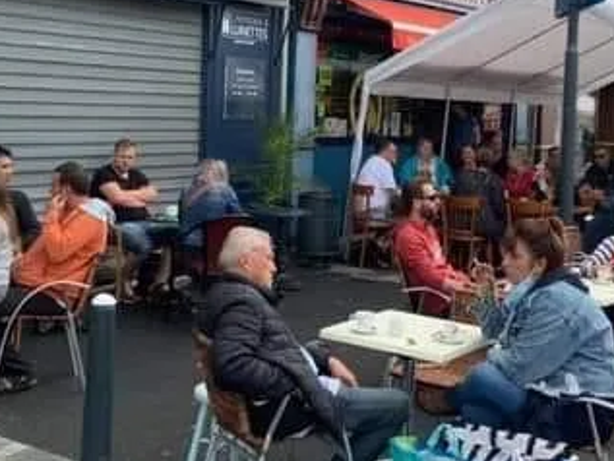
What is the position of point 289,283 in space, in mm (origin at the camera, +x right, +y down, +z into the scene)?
(-159, 490, 10044)

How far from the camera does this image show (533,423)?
426 centimetres

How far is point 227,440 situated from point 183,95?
693cm

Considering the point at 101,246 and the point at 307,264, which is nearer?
the point at 101,246

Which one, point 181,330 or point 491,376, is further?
point 181,330

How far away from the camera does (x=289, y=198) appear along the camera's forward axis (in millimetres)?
11304

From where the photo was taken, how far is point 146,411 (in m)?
5.98

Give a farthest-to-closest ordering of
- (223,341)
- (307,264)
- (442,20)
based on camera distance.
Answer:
(442,20)
(307,264)
(223,341)

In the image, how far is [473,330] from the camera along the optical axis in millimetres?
5087

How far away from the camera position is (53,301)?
6.34 metres

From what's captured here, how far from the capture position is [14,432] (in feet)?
18.0

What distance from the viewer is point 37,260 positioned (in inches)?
253

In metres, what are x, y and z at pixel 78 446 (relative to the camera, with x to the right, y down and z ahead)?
(-1.11, 1.04, 5.34)

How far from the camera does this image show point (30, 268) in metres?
6.44

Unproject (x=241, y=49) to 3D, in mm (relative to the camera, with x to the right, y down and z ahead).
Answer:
(-707, -1944, 11278)

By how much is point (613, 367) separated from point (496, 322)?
1.94 ft

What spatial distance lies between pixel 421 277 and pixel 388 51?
7.58 meters

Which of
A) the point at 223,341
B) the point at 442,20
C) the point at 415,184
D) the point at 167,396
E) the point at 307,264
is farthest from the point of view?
the point at 442,20

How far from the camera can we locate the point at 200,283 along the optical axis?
8.03m

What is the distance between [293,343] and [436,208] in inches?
187

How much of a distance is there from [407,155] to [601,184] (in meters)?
2.59

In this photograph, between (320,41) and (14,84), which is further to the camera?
(320,41)

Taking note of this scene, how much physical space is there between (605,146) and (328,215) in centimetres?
991
